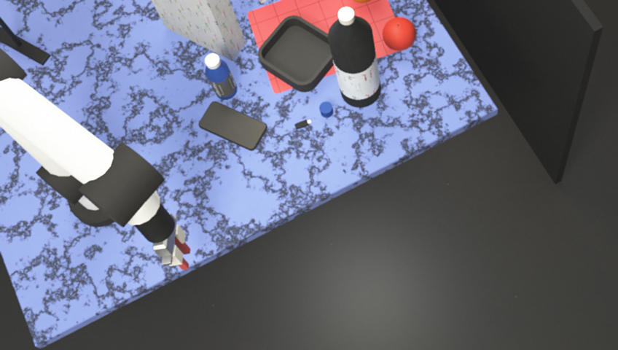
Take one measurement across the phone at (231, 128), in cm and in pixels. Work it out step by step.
Physical size ≈ 6.7 cm
Opposite edges: (226, 139), (239, 112)
Size in pixels = sqrt((239 - 226)^2 + (139 - 112)^2) = 30 px
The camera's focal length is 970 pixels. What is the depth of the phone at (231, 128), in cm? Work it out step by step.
Depth = focal length * physical size / size in pixels = 970 * 6.7 / 30 = 216.6 cm
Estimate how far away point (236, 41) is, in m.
2.143
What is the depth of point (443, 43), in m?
2.119
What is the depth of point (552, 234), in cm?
260.9
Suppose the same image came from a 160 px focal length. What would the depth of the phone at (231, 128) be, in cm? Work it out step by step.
Depth = focal length * physical size / size in pixels = 160 * 6.7 / 30 = 35.7 cm
